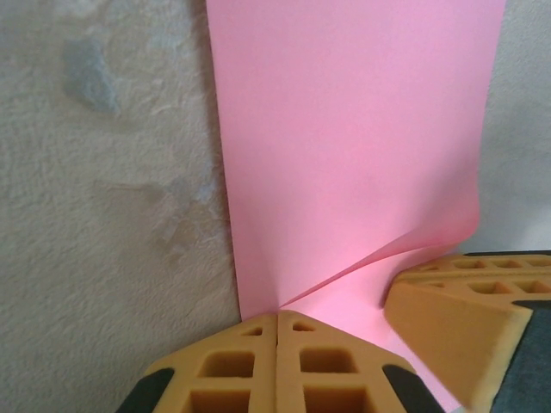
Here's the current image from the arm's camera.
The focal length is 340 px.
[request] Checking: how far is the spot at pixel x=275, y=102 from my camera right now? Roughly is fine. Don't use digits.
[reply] seventy millimetres
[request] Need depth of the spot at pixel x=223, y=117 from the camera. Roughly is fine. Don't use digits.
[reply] sixty-five millimetres
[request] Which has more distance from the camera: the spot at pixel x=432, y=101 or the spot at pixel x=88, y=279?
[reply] the spot at pixel x=432, y=101
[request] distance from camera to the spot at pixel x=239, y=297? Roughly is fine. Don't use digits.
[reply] eighty-three millimetres
